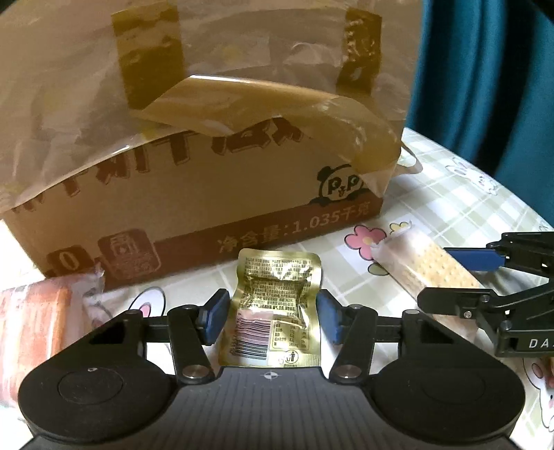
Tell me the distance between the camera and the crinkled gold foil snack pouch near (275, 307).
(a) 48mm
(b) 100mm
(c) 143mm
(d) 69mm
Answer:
c
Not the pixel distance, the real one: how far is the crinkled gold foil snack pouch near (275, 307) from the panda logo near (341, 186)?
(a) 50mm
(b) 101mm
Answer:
b
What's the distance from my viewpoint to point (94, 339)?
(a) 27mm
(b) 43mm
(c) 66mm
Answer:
c
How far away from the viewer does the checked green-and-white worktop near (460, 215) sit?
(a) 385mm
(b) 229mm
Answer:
b
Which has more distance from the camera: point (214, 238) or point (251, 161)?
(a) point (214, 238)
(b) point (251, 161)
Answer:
a
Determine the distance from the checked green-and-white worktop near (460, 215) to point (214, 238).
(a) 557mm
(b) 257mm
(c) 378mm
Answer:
b
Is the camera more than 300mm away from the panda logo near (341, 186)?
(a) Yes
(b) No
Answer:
b
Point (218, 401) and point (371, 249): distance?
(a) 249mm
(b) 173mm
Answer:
b
